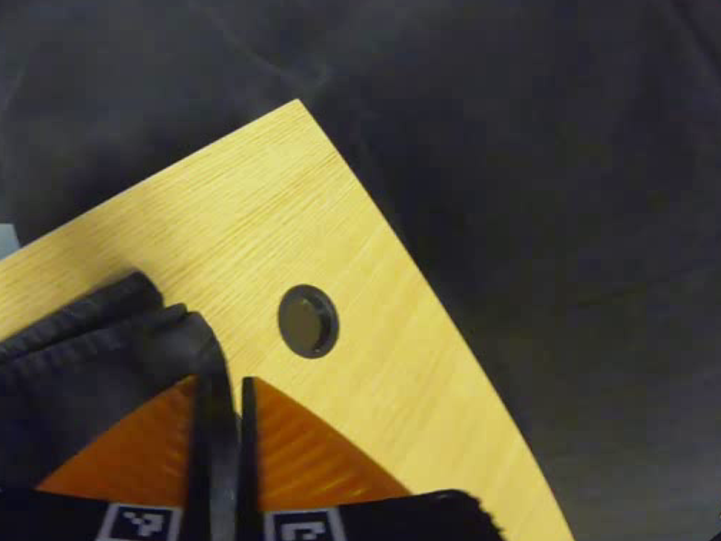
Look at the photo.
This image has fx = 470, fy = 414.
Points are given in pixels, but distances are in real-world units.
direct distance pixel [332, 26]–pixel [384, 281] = 28.2 cm
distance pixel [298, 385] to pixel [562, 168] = 29.2 cm
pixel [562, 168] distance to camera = 36.8 cm
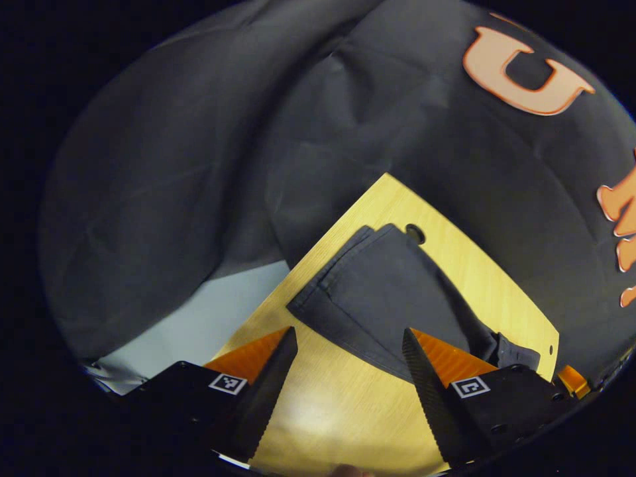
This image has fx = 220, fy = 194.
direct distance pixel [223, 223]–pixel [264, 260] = 42.4 cm
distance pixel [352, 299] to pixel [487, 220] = 46.9 cm
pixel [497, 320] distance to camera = 35.2 cm
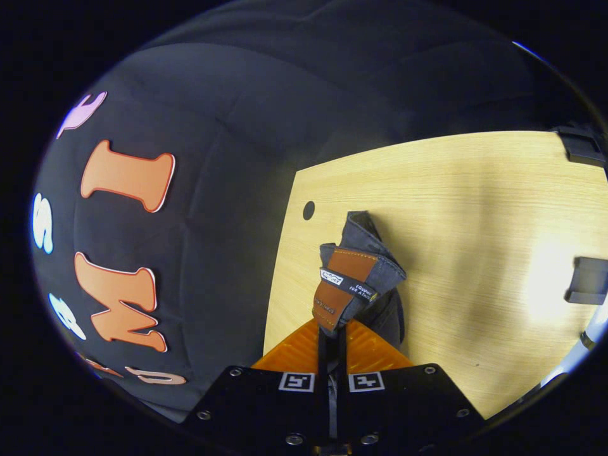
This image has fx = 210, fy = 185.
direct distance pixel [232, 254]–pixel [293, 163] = 39.9 cm
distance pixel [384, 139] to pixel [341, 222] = 49.5 cm
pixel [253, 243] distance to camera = 64.1 cm
